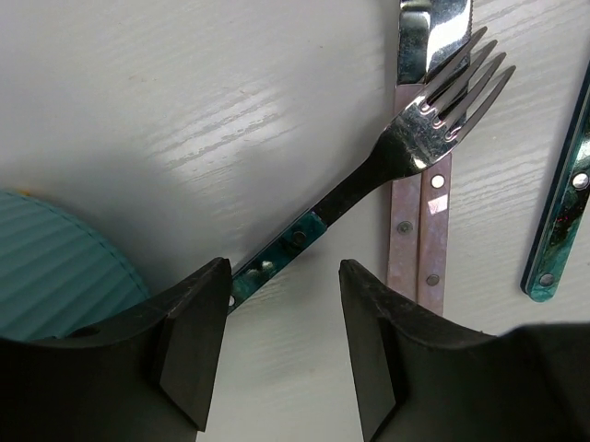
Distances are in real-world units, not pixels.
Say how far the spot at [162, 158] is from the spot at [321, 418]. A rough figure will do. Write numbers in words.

Sixteen centimetres

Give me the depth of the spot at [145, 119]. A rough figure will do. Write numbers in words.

Fifteen centimetres

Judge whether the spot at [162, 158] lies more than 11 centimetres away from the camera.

Yes

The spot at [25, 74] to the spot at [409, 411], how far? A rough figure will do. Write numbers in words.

Eighteen centimetres

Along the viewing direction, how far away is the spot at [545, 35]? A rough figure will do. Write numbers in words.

Thirteen centimetres

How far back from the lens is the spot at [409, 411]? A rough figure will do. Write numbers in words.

Six centimetres

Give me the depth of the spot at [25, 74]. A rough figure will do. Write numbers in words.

Fifteen centimetres

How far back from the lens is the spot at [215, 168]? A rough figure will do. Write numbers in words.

Sixteen centimetres

